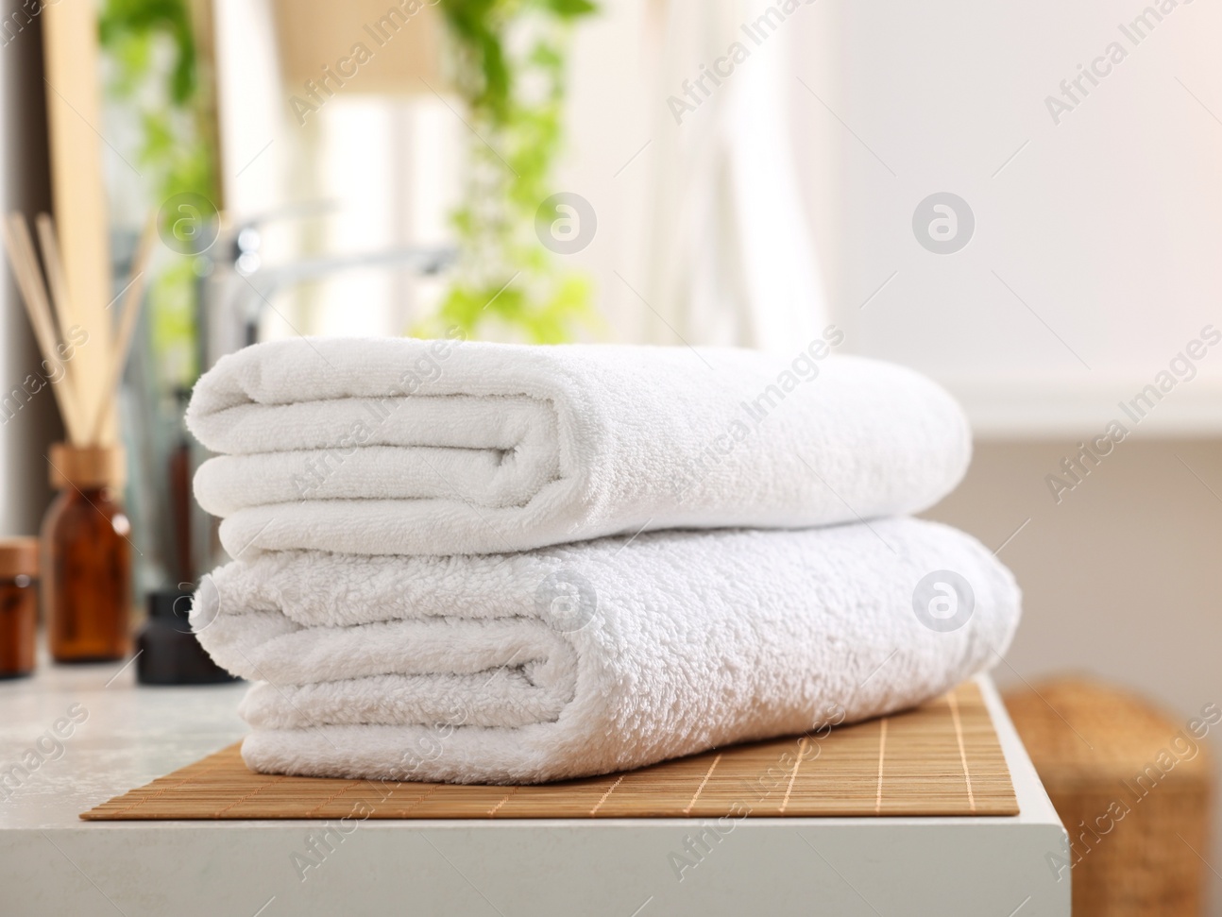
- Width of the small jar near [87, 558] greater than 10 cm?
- no
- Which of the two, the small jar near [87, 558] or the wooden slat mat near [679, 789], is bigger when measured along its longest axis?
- the wooden slat mat
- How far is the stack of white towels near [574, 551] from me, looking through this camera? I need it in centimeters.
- 88.4 cm
